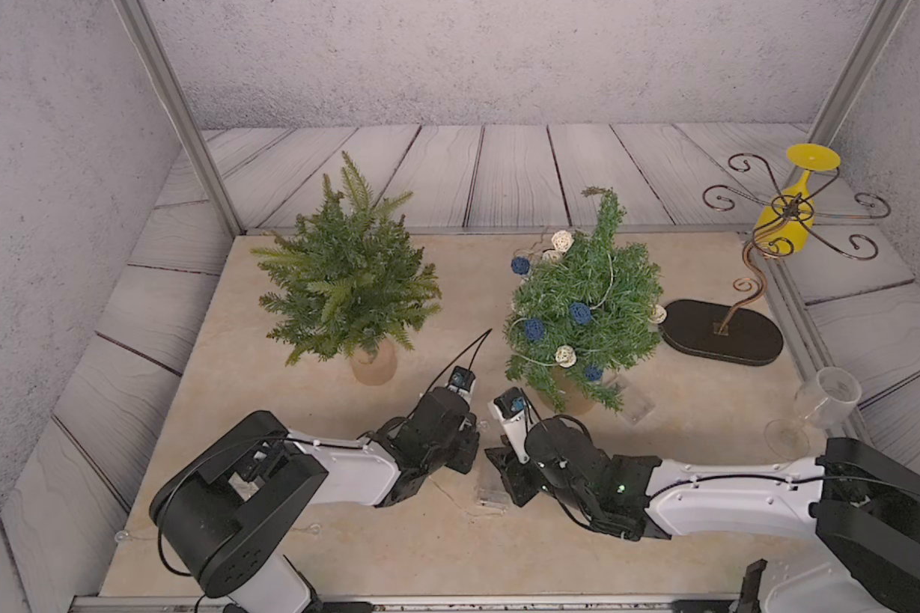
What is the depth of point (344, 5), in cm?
91.1
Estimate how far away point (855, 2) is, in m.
0.91
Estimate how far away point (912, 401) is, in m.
0.89
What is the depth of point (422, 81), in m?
1.02
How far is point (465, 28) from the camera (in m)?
0.94
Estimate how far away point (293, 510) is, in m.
0.48
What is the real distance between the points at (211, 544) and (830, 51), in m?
1.14
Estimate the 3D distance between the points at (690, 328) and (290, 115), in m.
0.85
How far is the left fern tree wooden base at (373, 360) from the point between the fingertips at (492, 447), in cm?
26.6
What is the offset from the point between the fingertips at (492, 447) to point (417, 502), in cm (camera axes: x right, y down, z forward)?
-11.5, 9.4, 3.2
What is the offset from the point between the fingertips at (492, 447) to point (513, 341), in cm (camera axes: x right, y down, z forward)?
3.1, -15.8, -0.4
